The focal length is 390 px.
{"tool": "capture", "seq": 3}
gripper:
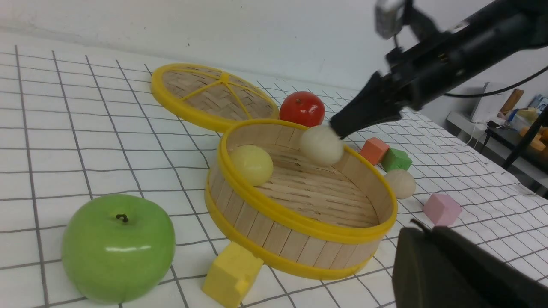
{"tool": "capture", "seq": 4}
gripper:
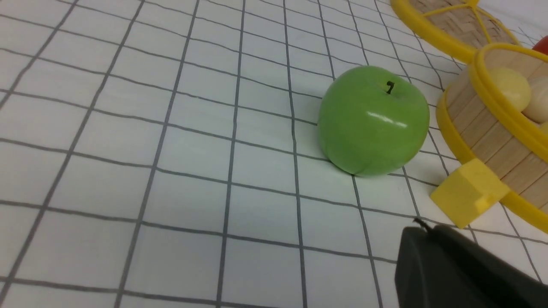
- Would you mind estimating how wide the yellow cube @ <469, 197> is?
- 0.048 m.
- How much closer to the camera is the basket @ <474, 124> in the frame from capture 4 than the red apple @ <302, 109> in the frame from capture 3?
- 0.286 m.
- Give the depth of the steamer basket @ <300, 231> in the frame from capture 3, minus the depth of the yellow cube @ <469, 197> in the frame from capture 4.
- 0.075 m.
